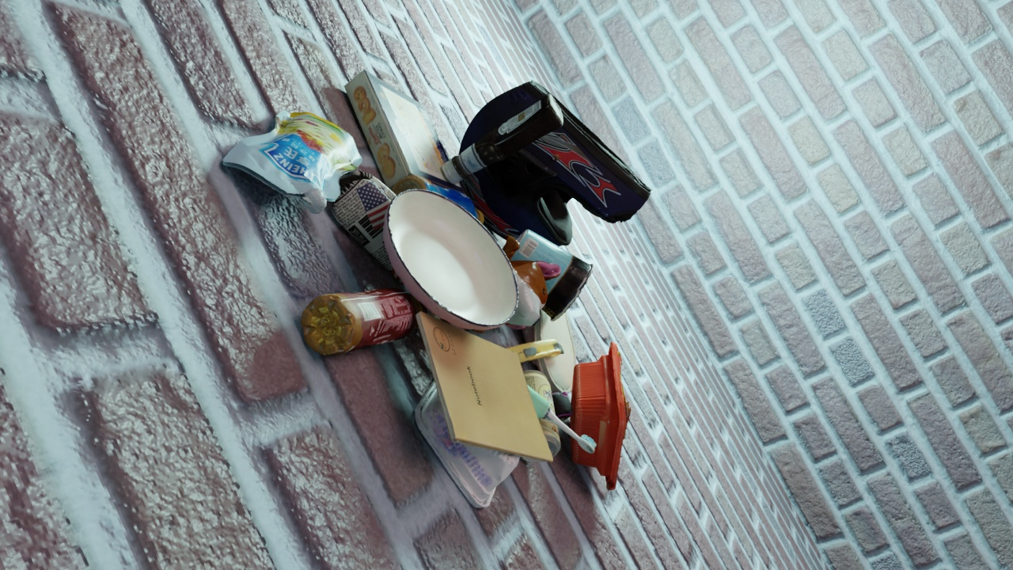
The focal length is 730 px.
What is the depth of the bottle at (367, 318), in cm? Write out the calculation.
Edge pixels: (301, 328), (420, 308)
True size: about 12.3 cm
Apparent size = sqrt((420 - 301)^2 + (328 - 308)^2) = 121 px
Distance = focal length * true size / apparent size = 730 * 12.3 / 121 = 74.2 cm
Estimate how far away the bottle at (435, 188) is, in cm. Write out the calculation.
Edge pixels: (391, 185), (484, 216)
True size: about 14.2 cm
Apparent size = sqrt((484 - 391)^2 + (216 - 185)^2) = 98 px
Distance = focal length * true size / apparent size = 730 * 14.2 / 98 = 105.8 cm
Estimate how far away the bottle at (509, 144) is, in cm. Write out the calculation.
Edge pixels: (449, 180), (559, 106)
True size: about 19.9 cm
Apparent size = sqrt((559 - 449)^2 + (180 - 106)^2) = 133 px
Distance = focal length * true size / apparent size = 730 * 19.9 / 133 = 109.2 cm
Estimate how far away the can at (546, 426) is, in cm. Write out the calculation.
Edge pixels: (533, 370), (534, 462)
True size: about 12.3 cm
Apparent size = sqrt((534 - 533)^2 + (462 - 370)^2) = 92 px
Distance = focal length * true size / apparent size = 730 * 12.3 / 92 = 97.6 cm
